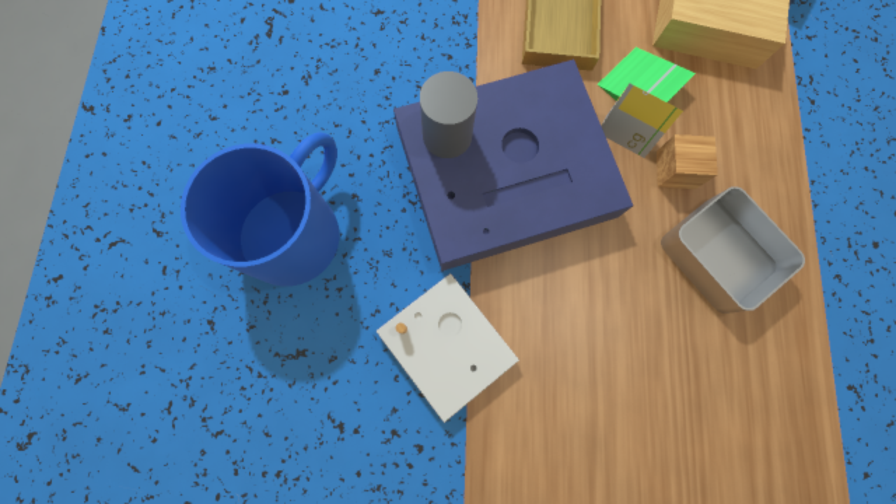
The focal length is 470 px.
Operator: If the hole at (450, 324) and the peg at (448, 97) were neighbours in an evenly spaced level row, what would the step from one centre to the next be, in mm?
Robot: 151 millimetres
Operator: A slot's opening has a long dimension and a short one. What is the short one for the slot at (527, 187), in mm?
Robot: 12 millimetres
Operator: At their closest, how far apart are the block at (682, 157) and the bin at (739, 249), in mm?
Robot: 13 millimetres
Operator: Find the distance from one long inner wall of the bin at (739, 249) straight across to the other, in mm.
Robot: 66 millimetres
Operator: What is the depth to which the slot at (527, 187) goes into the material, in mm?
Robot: 3 millimetres
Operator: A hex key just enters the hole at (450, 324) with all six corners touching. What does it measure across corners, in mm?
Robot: 19 millimetres
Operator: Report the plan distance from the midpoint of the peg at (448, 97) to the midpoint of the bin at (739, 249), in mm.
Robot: 248 millimetres
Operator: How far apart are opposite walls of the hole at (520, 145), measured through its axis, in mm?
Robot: 31 millimetres
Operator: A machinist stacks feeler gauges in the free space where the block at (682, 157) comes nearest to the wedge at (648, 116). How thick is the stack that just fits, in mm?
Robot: 6 millimetres
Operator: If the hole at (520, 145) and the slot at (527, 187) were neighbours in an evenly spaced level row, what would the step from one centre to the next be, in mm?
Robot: 36 millimetres
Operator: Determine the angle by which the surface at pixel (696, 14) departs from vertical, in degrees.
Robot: 90 deg
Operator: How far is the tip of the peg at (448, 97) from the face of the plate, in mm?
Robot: 58 millimetres
